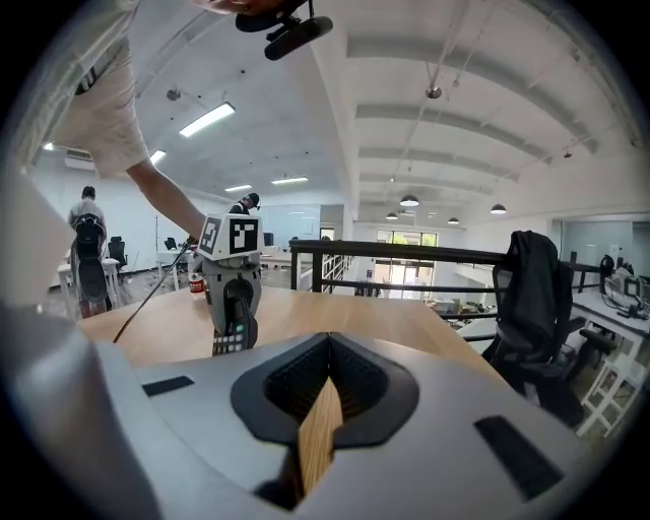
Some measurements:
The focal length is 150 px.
The nearer to the camera, of the railing located at (406, 251) and the calculator located at (235, 332), is the calculator.
The spot at pixel (222, 246) has a depth from the camera of 0.21m.
The nearer to the camera, of the spot at pixel (340, 136) and the spot at pixel (406, 249), is the spot at pixel (406, 249).
Straight-line distance, the calculator located at (235, 332) to the railing located at (406, 251): 0.85m.
The spot at pixel (330, 228) appears at a camera distance of 6.35m.
In camera coordinates, the spot at pixel (382, 193) has a depth of 6.51m.
From the spot at pixel (382, 193) to the spot at pixel (340, 136) it is 5.73m.
